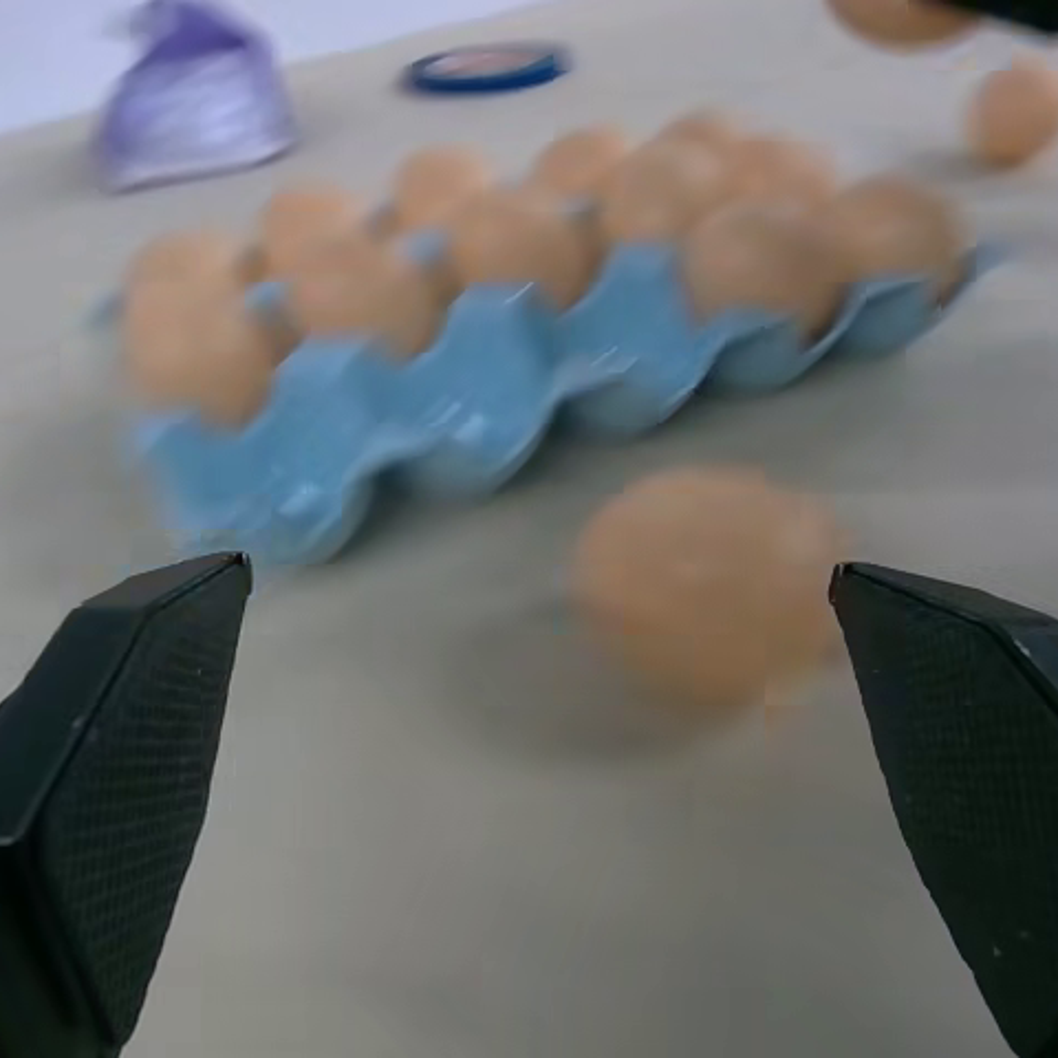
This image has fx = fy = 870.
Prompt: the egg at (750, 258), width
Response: The real width of the egg at (750, 258) is roughly 0.026 metres.

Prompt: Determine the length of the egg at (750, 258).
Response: The object referred to as the egg at (750, 258) is roughly 0.043 metres long.

